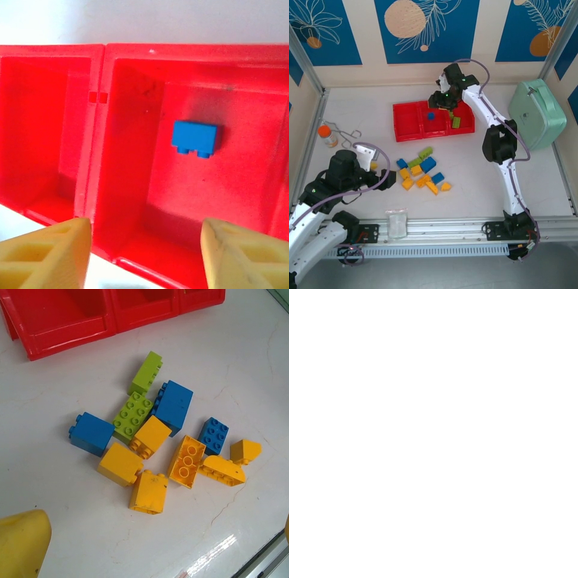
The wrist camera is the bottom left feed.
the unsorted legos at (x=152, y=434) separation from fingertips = 194 mm
